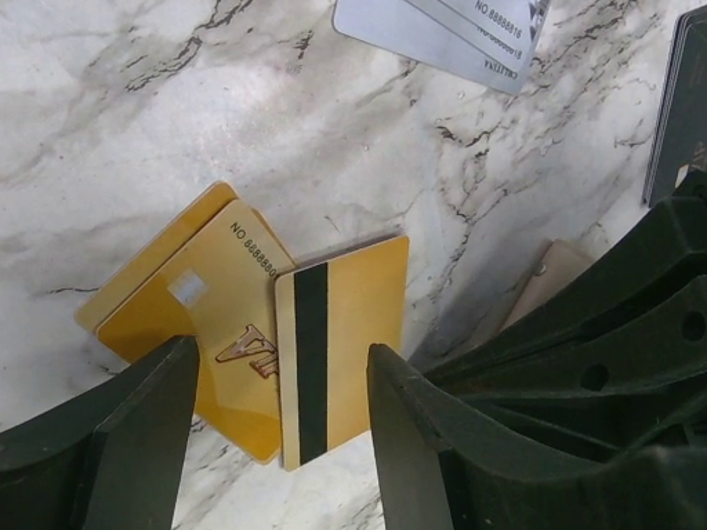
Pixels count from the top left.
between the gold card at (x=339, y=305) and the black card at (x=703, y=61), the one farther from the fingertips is the black card.
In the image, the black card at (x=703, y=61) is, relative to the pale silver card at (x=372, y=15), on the right.
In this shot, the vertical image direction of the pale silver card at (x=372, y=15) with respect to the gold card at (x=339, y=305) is up.
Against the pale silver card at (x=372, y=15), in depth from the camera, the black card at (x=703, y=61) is farther.
